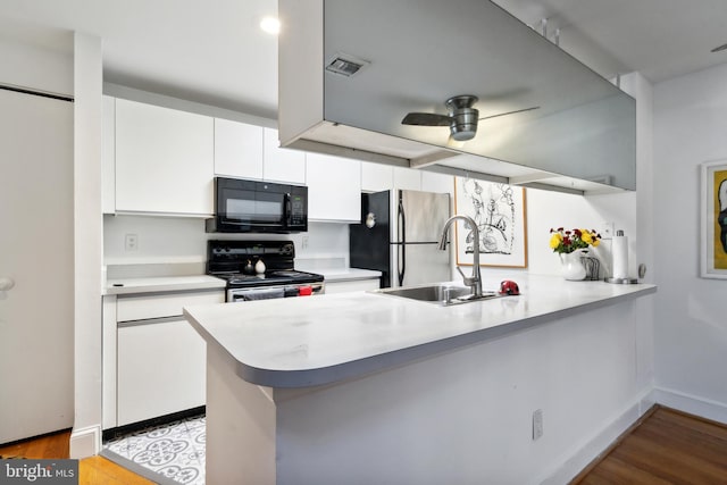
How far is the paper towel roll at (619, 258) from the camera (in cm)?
235.4
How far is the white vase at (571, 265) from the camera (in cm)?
247.9
